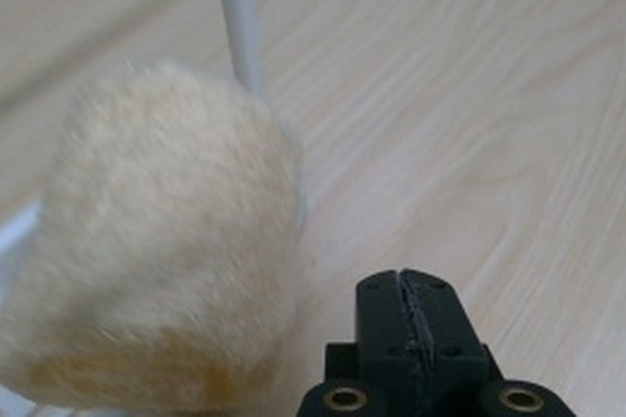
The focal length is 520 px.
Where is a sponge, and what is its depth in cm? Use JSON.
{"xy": [145, 312], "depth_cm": 11.2}
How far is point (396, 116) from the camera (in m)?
0.208
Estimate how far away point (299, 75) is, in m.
0.213
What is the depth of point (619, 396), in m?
0.166
